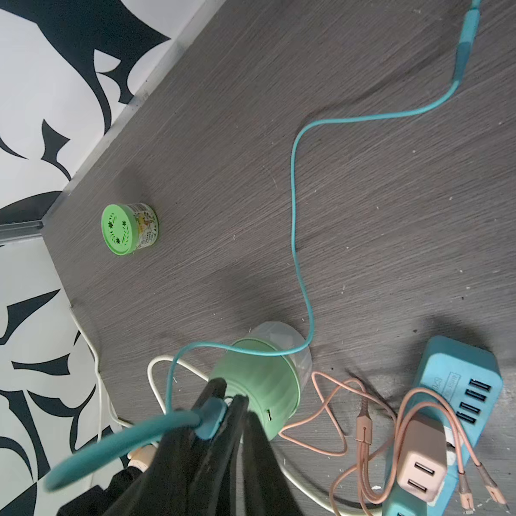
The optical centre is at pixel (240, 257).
Q1. Express the small bright-green lidded jar's location in a fingertip-centered frame whose axes match the camera (x right, y down, z forward). Units: millimeters.
A1. (-141, -92, 298)

Q2. Along the camera's axes (x right, y down, z forward), how many millimeters is the blue power strip from the gripper's fingertips in x, in y, and in z? Make each value positive if it lies on that axis's positive side of the fingertips.
A2. (185, 41, 140)

Q3. State the position of the mint green grinder relative to the fingertips of the gripper as x, y, z values in millimeters, with the camera axes being x right, y down, z forward.
A3. (23, 51, 160)

